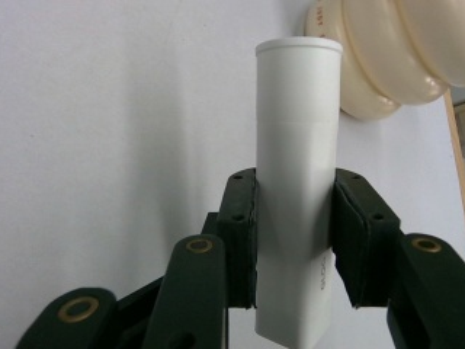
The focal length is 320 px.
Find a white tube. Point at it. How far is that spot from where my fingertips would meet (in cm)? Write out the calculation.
Where the fingertips would meet: at (291, 192), depth ~ 11.2 cm
White tube: at (298, 61), depth ~ 7.1 cm
Forward = object depth - fingertip depth = 7.1 - 11.2 = -4.1 cm
Right of the fingertips ~ -0.2 cm
Down from the fingertips ~ -3.2 cm
Total distance = sqrt(forward**2 + right**2 + down**2) = sqrt((-4.1)**2 + (-0.2)**2 + (-3.2)**2) = 5.2 cm
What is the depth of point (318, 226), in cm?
7.9
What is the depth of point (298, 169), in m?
0.074
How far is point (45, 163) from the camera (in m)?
0.110
